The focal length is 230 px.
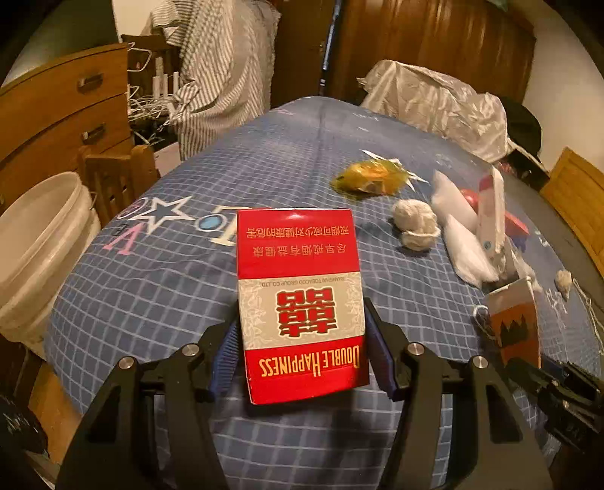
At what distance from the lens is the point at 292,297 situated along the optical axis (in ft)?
0.313

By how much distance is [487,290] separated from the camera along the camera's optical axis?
0.195 meters

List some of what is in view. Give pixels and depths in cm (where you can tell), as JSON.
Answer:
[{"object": "balled tissue", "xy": [415, 222], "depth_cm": 22.0}, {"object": "wooden chair", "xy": [113, 181], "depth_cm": 29.8}, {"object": "blue checked tablecloth", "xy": [170, 275], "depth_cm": 14.1}, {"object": "dresser", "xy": [57, 109]}, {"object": "white bucket", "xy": [34, 245]}, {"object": "red Double Happiness cigarette pack", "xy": [300, 298], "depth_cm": 9.6}]

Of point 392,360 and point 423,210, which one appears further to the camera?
point 423,210

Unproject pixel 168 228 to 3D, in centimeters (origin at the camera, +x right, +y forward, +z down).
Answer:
(-12.0, 17.9, -1.8)

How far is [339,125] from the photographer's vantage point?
0.582 metres

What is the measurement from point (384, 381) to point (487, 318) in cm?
17.6

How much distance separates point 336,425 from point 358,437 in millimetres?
15

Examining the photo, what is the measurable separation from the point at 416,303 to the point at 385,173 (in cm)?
20.1

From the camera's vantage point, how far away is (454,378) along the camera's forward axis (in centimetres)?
6.1

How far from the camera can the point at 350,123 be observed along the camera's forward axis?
64.1cm

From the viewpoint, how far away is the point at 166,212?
0.195 meters

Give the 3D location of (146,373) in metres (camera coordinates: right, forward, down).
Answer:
(-0.058, 0.061, 0.046)

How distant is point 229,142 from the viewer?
36.2cm

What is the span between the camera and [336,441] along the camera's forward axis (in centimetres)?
9.0

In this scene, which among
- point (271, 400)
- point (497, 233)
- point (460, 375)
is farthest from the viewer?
point (497, 233)

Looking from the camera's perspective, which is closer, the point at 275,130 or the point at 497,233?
the point at 497,233

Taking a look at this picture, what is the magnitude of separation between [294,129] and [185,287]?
0.451m
